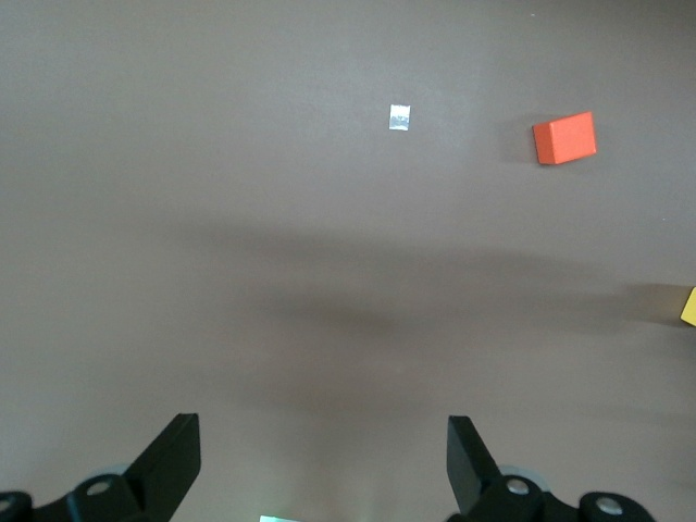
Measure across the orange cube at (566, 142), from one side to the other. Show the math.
True span ≈ 4.9 cm
Edge pixels: (560, 119), (571, 160)
Apparent span = √((571 − 560)² + (160 − 119)²) = 42 px
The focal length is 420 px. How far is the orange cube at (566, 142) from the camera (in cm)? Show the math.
Depth = focal length × true span / apparent span = 420 × 4.9 / 42 = 49.0 cm
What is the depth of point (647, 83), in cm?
51.4
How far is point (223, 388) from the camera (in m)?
0.622
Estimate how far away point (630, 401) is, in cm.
62.2
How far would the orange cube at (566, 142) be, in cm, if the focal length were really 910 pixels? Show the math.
Depth = focal length × true span / apparent span = 910 × 4.9 / 42 = 106.2 cm
